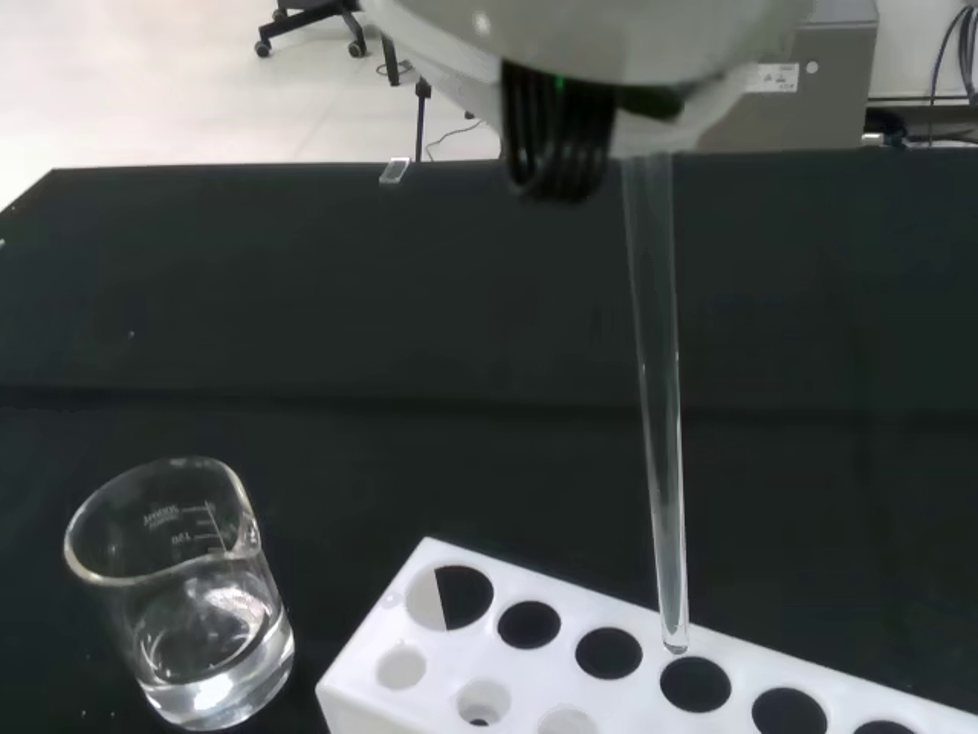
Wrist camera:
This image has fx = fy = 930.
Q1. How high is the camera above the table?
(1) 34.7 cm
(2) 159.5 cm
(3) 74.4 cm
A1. 1

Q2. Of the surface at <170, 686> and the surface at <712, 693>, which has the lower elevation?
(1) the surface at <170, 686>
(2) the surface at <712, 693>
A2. 1

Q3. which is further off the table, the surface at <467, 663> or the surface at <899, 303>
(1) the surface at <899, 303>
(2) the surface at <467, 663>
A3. 2

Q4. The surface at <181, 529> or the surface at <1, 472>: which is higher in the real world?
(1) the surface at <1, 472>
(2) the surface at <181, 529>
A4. 2

